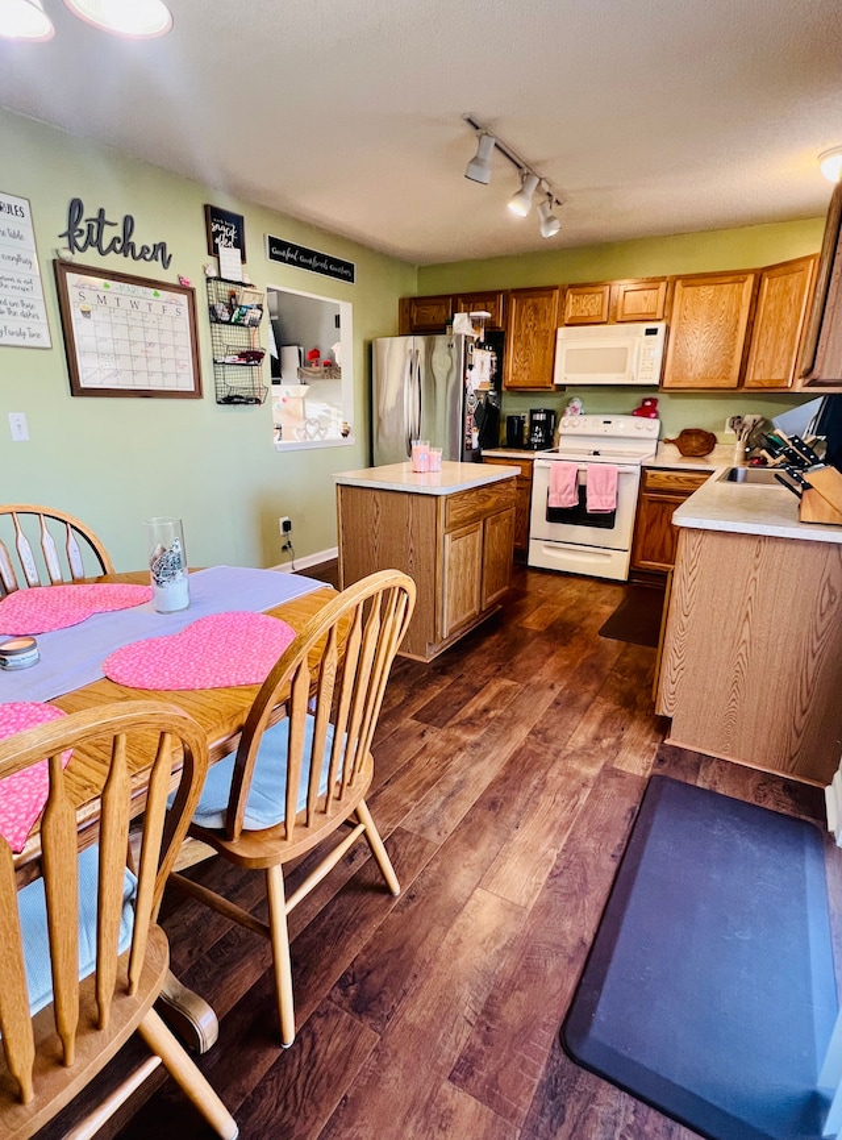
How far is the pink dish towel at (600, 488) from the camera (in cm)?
386.5
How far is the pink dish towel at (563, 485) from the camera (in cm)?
400.0
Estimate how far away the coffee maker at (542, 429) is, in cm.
461.7
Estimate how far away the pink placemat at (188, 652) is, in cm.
116.5
